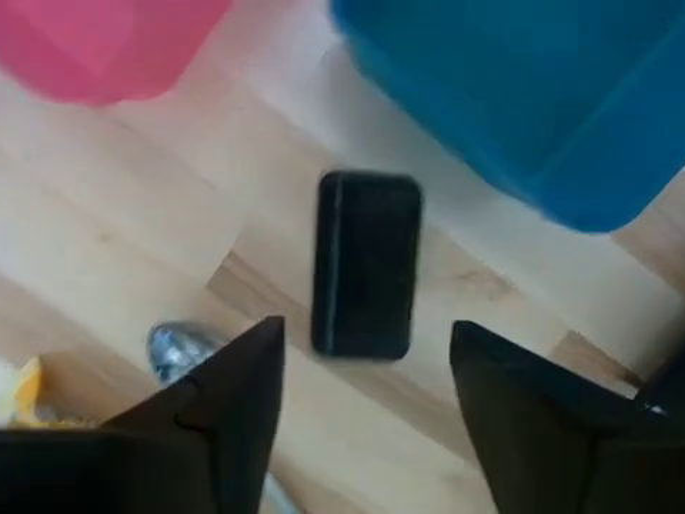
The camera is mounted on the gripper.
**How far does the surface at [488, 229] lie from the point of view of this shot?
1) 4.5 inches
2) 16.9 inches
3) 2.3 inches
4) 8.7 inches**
4

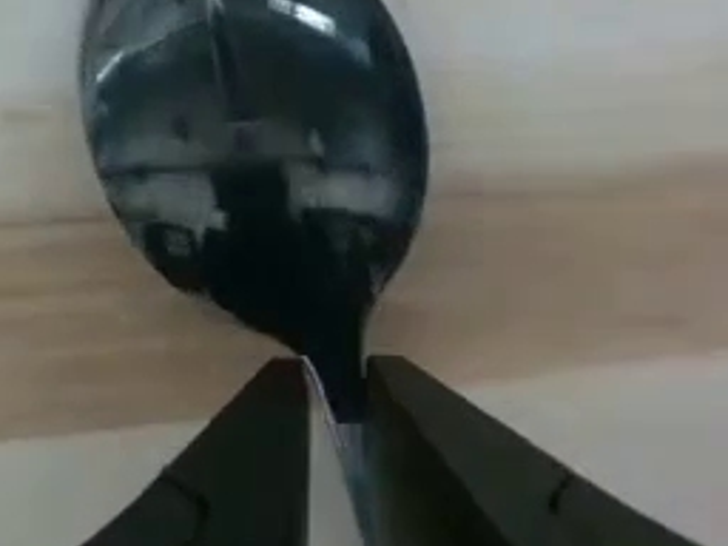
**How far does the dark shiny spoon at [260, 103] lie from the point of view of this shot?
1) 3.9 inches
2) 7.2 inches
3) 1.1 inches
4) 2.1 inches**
1

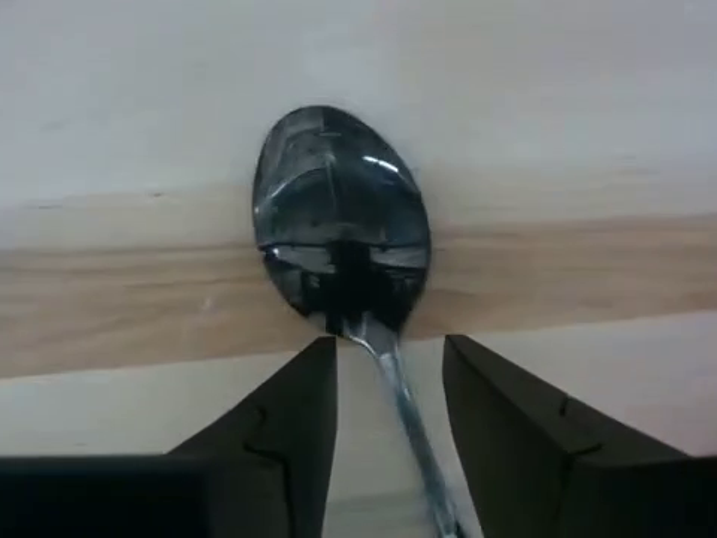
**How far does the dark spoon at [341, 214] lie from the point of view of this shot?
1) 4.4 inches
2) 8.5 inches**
1

